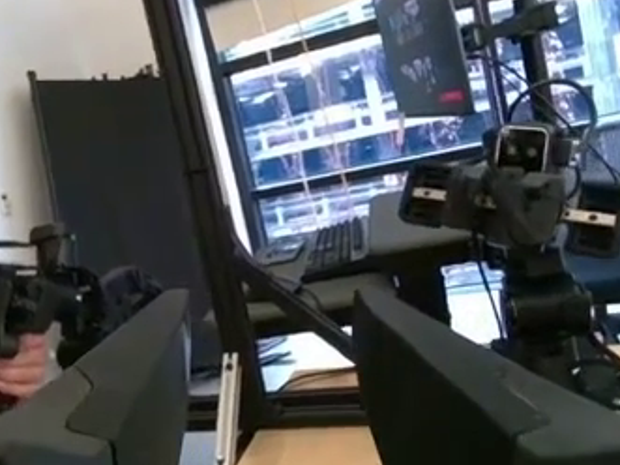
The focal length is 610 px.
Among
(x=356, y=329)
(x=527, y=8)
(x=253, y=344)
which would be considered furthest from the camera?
(x=527, y=8)

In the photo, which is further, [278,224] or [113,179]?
[278,224]

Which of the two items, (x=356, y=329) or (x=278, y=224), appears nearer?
(x=356, y=329)

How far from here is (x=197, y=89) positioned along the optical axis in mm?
749

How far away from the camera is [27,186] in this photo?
3.107 metres

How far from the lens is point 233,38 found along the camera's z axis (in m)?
3.988

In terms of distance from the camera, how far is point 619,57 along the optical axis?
3682 mm

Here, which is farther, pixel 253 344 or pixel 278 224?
pixel 278 224

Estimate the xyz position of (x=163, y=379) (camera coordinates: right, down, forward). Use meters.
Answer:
(-0.019, 0.019, 0.077)

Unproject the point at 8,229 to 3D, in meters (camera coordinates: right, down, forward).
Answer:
(-1.552, -0.012, 2.936)

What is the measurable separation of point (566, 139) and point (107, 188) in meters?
3.039

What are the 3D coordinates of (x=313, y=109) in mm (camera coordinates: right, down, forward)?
(11, -797, 3956)

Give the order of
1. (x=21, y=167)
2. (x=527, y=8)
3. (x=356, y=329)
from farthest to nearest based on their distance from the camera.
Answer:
(x=21, y=167) → (x=527, y=8) → (x=356, y=329)

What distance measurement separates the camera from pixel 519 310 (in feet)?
2.340

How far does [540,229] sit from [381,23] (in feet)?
3.444

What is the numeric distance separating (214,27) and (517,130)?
3.727 meters

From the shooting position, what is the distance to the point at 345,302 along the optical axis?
1117mm

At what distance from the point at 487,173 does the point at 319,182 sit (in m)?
3.468

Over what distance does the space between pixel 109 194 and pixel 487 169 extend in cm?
300.3

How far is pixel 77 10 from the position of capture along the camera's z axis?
3.610 meters

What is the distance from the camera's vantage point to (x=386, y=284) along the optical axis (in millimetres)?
1160

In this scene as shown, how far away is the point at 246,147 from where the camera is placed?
4119 millimetres

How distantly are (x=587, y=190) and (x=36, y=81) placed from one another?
325.6 centimetres
